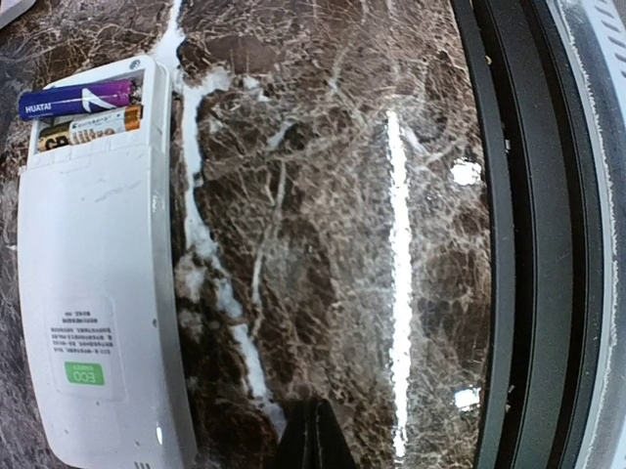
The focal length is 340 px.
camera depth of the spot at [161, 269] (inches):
4
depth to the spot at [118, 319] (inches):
3
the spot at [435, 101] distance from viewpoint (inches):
4
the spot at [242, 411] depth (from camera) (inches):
4
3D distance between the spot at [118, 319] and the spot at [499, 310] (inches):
5
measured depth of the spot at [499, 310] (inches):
4
